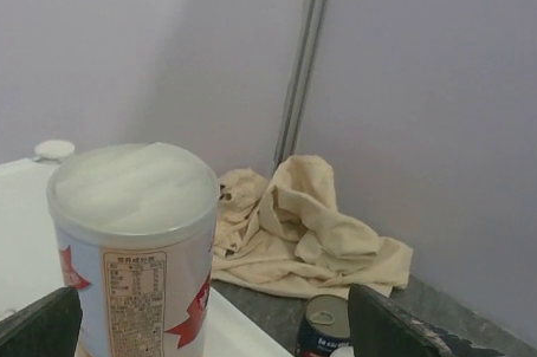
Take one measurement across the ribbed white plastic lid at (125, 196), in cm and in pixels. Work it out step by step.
True size ≈ 6.2 cm
Opposite edges: (49, 199), (218, 193)
Size in the image = √((218 - 49)² + (199 - 193)²) = 169 px
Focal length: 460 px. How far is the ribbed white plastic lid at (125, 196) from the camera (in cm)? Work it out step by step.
Distance from the camera = focal length · true size / size in the image = 460 · 6.2 / 169 = 16.9 cm
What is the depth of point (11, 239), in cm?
32.5
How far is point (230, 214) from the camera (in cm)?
80.8
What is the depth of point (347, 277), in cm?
77.0
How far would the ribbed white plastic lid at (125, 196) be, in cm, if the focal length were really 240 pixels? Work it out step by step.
Distance from the camera = focal length · true size / size in the image = 240 · 6.2 / 169 = 8.8 cm
